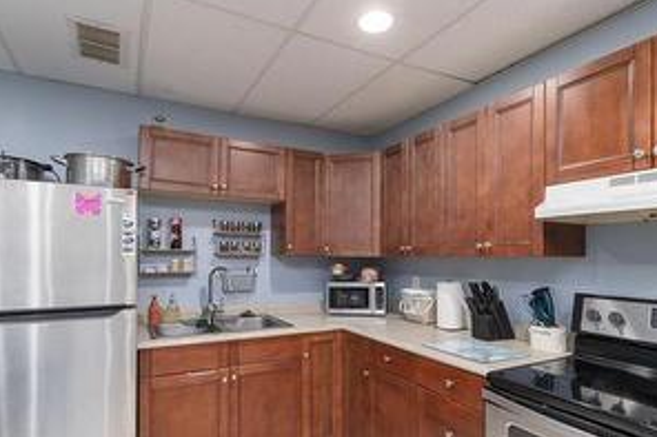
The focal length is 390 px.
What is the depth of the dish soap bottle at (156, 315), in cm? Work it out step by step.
Edges: (155, 295), (155, 336)
Actual size: about 26.2 cm
Apparent size = 336 - 295 = 41 px
Distance from the camera = focal length * actual size / apparent size = 390 * 26.2 / 41 = 249.2 cm
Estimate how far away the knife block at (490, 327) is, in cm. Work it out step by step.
Edges: (471, 327), (512, 327)
Actual size: about 22.7 cm
Apparent size = 512 - 471 = 41 px
Distance from the camera = focal length * actual size / apparent size = 390 * 22.7 / 41 = 215.9 cm
